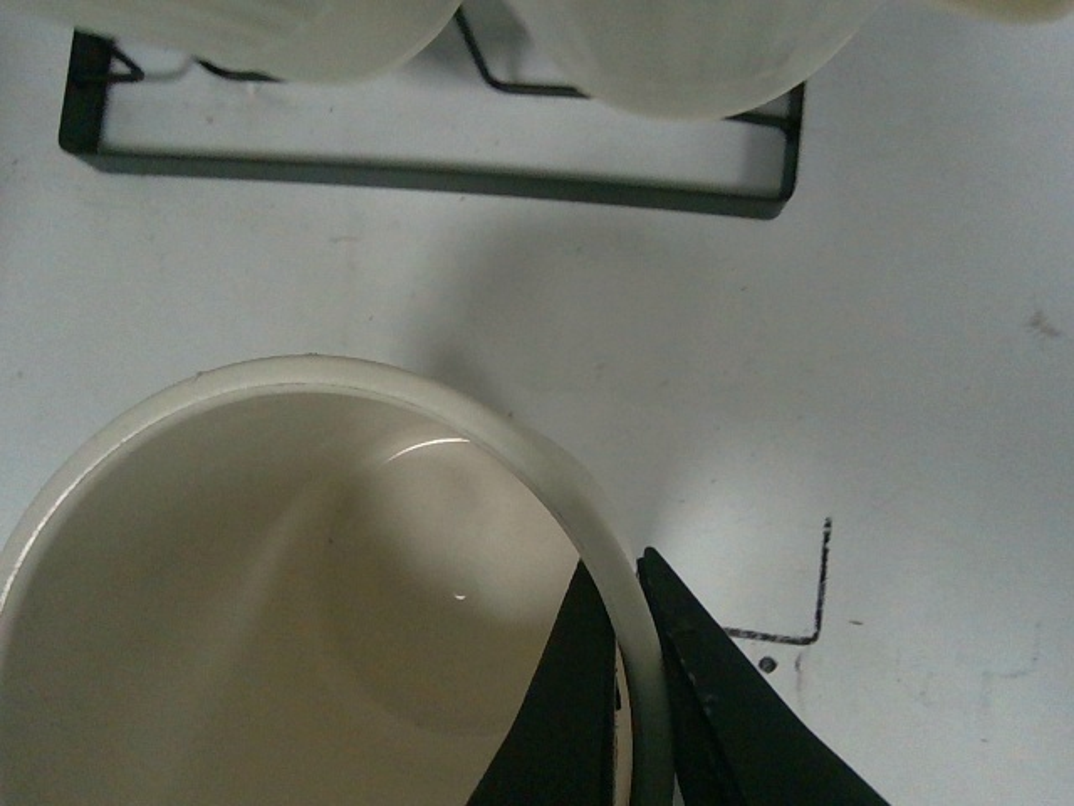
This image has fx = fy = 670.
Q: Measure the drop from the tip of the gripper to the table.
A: About 0.095 m
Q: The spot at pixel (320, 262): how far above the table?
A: About 0.000 m
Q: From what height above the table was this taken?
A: About 0.197 m
